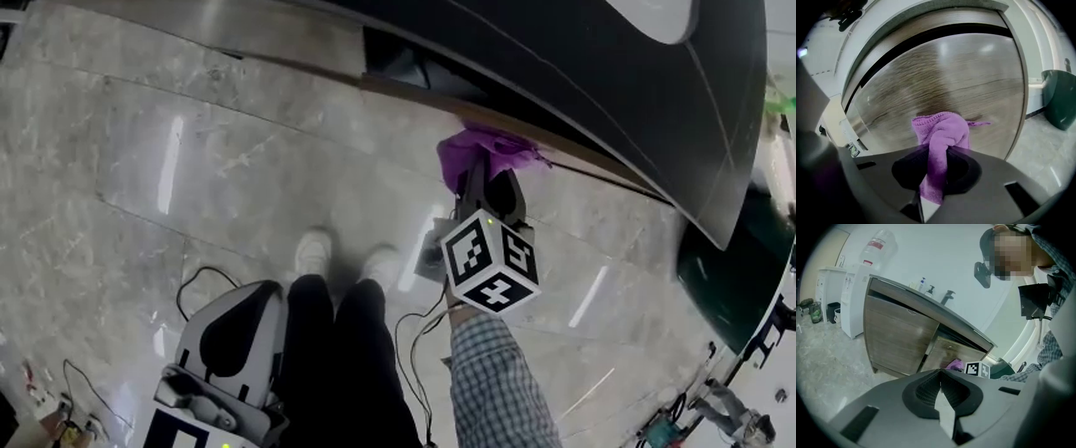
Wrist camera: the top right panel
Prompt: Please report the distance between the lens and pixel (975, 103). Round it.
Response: 0.08 m, roughly.

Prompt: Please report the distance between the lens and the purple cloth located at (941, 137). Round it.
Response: 0.09 m, roughly.

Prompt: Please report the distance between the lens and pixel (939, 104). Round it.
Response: 0.09 m, roughly.

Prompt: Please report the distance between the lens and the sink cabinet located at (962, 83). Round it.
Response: 0.08 m, roughly.

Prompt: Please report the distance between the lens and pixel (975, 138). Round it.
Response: 0.11 m, roughly.

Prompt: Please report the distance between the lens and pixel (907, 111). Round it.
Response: 0.09 m, roughly.

